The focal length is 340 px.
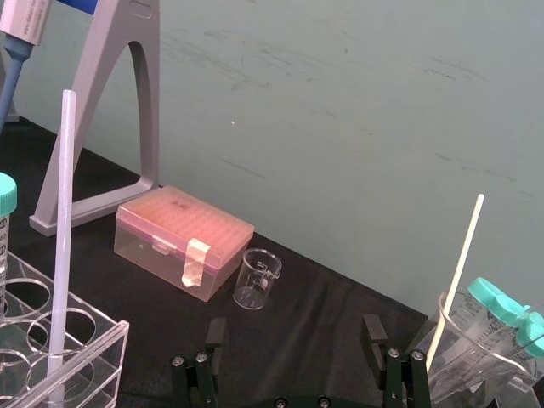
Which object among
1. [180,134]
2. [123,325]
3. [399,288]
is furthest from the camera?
[180,134]

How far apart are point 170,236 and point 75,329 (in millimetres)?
103

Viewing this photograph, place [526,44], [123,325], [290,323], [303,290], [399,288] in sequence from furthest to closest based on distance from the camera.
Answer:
[399,288], [526,44], [303,290], [290,323], [123,325]

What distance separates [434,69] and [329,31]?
0.198 meters

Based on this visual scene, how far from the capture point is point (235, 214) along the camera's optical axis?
0.794m

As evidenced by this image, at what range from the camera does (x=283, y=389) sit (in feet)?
0.881

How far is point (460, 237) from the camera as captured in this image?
0.650 meters

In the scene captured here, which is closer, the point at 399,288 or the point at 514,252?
the point at 514,252

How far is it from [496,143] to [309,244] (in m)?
0.407

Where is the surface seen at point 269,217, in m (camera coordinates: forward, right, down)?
(0.768, -0.013, 0.018)

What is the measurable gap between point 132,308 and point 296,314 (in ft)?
0.524

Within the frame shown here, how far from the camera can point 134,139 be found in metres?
0.813

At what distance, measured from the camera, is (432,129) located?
1.990ft

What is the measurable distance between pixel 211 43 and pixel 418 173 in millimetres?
491

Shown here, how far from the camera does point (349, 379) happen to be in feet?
0.981

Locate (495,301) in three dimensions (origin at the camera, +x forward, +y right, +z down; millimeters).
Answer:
(249, 165, 69)

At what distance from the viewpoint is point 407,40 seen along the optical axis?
0.575 meters

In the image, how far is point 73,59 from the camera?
31.43 inches

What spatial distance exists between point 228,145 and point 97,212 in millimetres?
412

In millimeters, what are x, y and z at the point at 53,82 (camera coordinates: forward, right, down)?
(841, -564, -322)

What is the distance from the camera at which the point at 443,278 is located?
2.246ft

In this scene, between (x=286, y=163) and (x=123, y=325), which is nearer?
(x=123, y=325)

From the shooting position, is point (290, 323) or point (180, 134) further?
point (180, 134)
